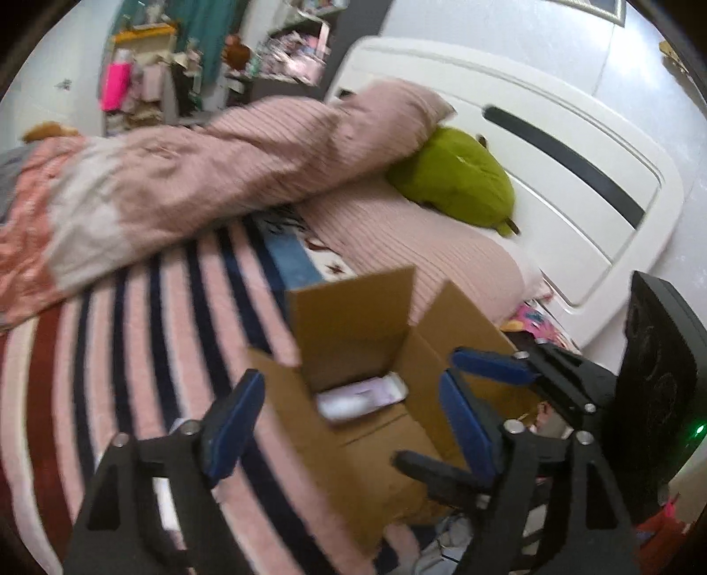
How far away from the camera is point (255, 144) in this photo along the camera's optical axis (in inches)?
15.56

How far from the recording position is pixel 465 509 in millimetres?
83

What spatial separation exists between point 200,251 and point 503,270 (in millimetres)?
565

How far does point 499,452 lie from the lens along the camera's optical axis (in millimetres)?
69

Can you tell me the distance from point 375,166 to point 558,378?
527mm

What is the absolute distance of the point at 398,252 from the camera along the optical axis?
1.501ft

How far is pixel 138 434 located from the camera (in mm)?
204

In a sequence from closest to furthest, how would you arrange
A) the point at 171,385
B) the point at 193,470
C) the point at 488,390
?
1. the point at 193,470
2. the point at 488,390
3. the point at 171,385

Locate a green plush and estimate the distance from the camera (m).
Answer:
(455, 181), 0.531 m

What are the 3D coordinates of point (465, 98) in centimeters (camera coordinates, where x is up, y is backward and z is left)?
(62.0, -61.3, -34.8)

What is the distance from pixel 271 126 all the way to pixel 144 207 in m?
0.255

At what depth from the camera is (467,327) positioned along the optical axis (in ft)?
0.776

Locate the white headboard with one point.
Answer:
(574,177)

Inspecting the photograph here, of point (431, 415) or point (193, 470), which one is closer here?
point (193, 470)

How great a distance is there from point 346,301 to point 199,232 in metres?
0.401

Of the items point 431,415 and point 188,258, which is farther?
point 188,258

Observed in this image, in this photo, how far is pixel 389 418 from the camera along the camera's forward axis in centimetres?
31.2

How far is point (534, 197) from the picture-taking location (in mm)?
541

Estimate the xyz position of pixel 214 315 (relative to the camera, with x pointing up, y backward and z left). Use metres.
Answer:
(-0.022, -0.353, 0.197)
